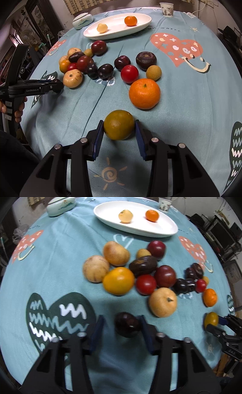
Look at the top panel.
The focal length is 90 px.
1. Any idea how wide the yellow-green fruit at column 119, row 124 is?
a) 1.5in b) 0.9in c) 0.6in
a
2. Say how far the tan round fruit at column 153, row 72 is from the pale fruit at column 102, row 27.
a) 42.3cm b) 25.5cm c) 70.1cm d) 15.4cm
b
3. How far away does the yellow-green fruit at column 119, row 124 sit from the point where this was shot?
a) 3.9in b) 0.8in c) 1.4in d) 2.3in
a
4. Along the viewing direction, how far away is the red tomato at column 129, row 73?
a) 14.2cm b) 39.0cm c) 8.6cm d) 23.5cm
a
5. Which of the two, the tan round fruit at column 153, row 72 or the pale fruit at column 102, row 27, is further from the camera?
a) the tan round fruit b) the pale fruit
b
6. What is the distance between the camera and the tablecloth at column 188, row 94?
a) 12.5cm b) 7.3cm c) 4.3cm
a
